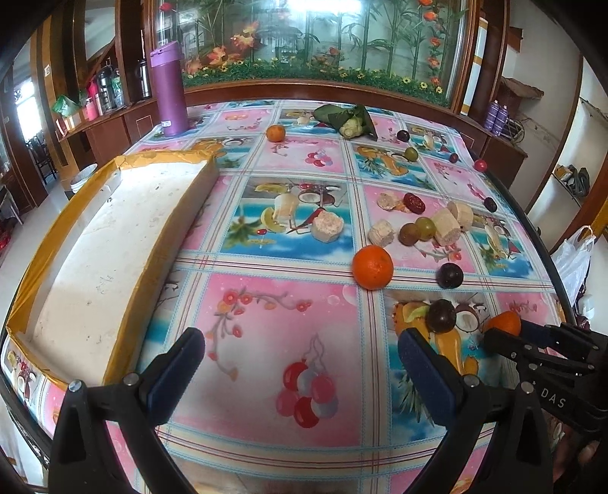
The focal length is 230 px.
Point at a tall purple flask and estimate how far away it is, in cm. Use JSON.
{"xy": [171, 105], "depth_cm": 34.8}
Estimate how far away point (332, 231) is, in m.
0.208
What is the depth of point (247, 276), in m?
0.189
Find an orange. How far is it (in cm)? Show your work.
Pixel: (372, 263)
Endpoints: (372, 244), (372, 289)
Size in pixels = 289 - 244 = 45 px
Real size ≈ 3.5 cm
Depth = focal length · real size / size in pixels = 230 · 3.5 / 45 = 17.9 cm
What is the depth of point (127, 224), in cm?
22.1
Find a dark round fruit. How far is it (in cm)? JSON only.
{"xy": [442, 312], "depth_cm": 15.2}
